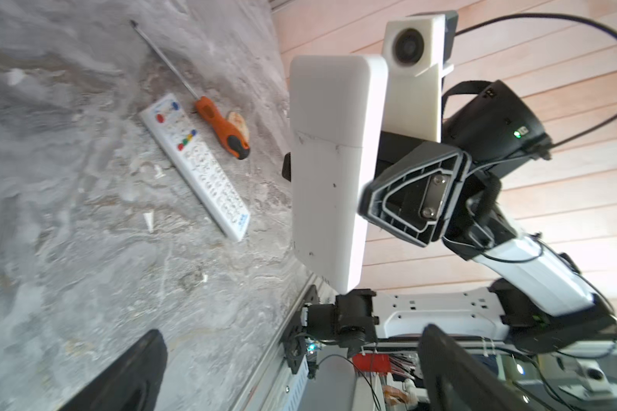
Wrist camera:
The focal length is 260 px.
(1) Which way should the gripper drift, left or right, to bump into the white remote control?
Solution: Left.
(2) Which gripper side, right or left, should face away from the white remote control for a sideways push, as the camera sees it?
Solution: Right.
